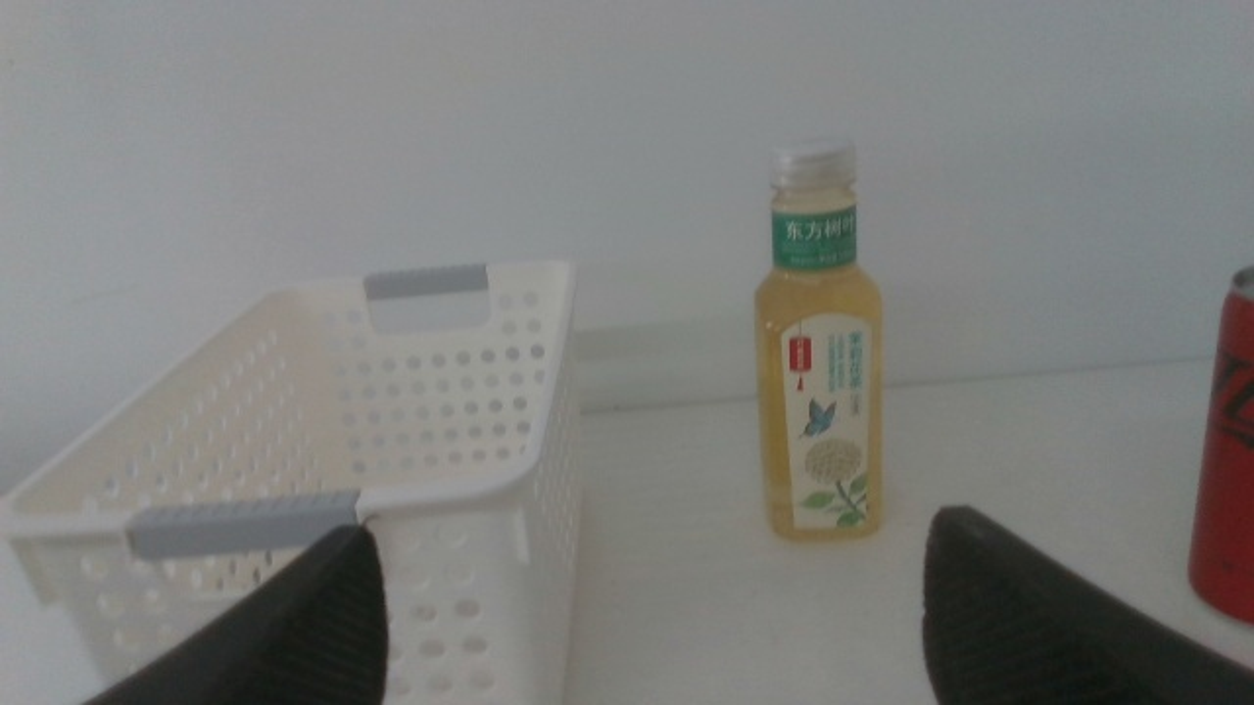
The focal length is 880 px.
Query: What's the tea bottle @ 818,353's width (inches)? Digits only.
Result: 2.3
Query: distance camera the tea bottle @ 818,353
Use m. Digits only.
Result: 0.411
